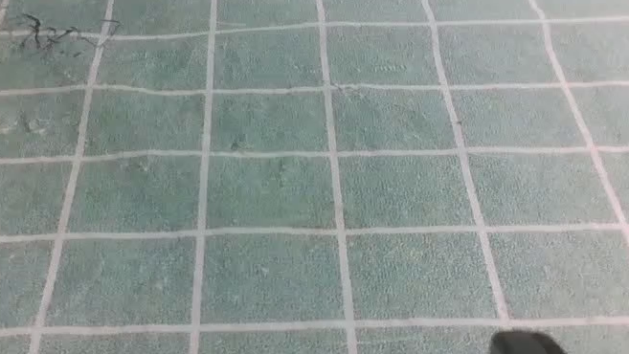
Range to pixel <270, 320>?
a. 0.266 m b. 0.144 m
a. 0.266 m
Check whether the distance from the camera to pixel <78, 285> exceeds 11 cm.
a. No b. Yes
b. Yes
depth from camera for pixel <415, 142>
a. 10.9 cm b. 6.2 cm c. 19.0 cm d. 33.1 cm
d. 33.1 cm
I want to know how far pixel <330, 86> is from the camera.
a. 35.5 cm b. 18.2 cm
a. 35.5 cm
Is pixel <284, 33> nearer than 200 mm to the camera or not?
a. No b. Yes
a. No
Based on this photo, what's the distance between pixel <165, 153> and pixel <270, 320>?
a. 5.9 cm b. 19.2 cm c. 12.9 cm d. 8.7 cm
d. 8.7 cm
